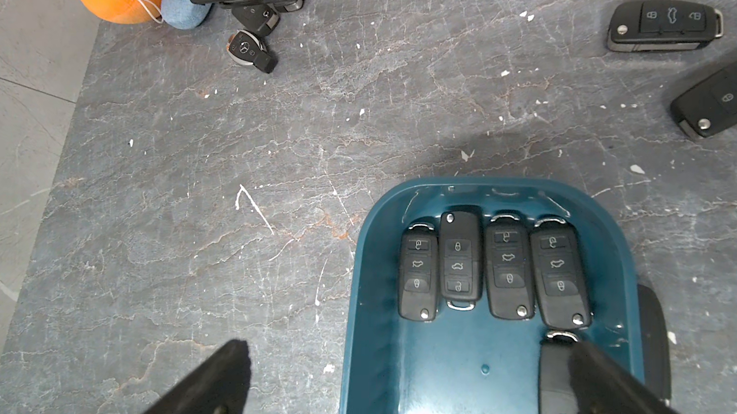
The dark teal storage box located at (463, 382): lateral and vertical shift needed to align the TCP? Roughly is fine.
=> Right 4 centimeters, down 16 centimeters
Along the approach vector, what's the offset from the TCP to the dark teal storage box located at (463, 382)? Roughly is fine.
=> ~9 centimeters
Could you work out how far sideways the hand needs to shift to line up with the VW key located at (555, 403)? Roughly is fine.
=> Right 9 centimeters
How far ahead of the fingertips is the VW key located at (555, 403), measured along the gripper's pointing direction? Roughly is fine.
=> ~6 centimeters
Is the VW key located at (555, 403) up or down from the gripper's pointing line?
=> Down
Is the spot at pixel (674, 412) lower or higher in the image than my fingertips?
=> Lower
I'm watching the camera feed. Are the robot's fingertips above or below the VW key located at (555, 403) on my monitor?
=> Above
